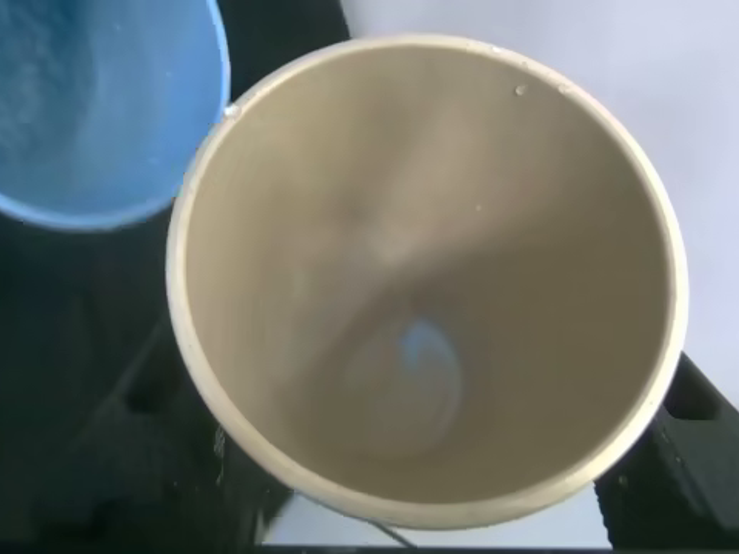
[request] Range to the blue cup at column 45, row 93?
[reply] Depth: 17.7 cm.
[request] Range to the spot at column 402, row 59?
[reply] Depth: 8.9 cm.
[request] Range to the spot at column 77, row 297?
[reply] Depth: 22.5 cm.
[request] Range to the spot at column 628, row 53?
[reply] Depth: 30.6 cm.
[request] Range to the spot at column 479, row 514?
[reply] Depth: 5.9 cm.
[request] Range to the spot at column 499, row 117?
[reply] Depth: 9.7 cm.
